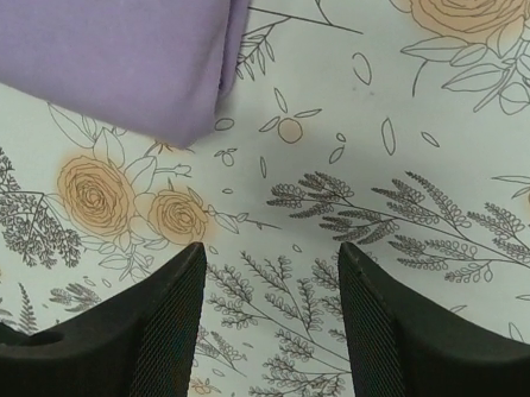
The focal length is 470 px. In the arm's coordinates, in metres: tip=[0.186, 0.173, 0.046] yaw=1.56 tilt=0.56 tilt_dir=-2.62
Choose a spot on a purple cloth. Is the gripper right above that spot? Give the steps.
Purple cloth: pixel (103, 10)
Going straight down, the gripper lands at: (299, 209)
Offset right in the picture ~ -0.067 m
Offset up in the picture ~ 0.072 m
Picture right, in the arm's axes = (cos(yaw), sin(yaw)) = (cos(1.56), sin(1.56)) = (0.011, 1.000)
Picture up, in the arm's axes = (-sin(yaw), cos(yaw)) = (-1.000, 0.011)
Move = offset right * picture right + offset up * picture up = -0.067 * (0.011, 1.000) + 0.072 * (-1.000, 0.011) = (-0.073, -0.066) m
Goal = tip + move = (0.186, 0.173) + (-0.073, -0.066) = (0.113, 0.107) m
Length of the move = sqrt((-0.073)**2 + (-0.066)**2) = 0.098 m
Lined up (within 0.02 m)? 0.098 >= 0.02, so no
